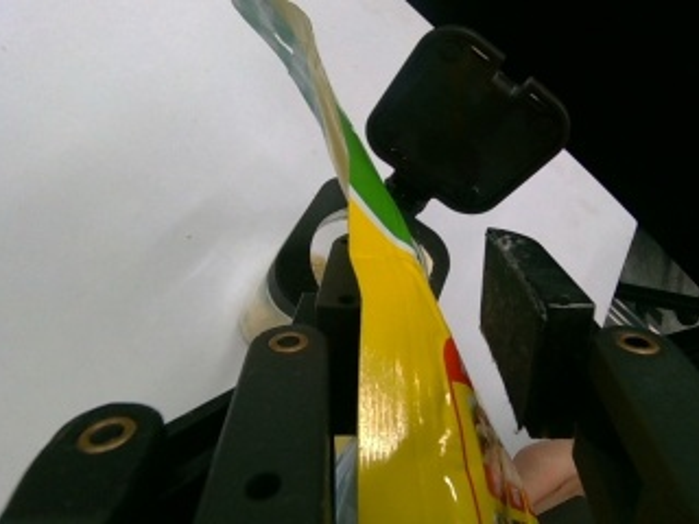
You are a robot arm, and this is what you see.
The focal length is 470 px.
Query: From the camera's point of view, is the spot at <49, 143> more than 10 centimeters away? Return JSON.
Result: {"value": true}
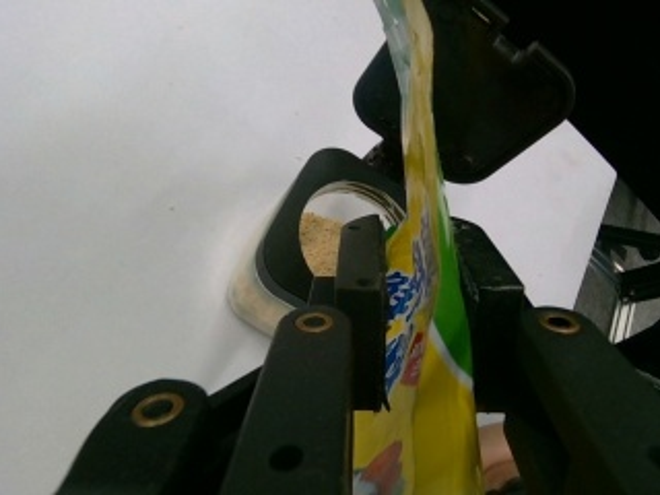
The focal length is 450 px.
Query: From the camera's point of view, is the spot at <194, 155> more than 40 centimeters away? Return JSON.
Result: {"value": false}
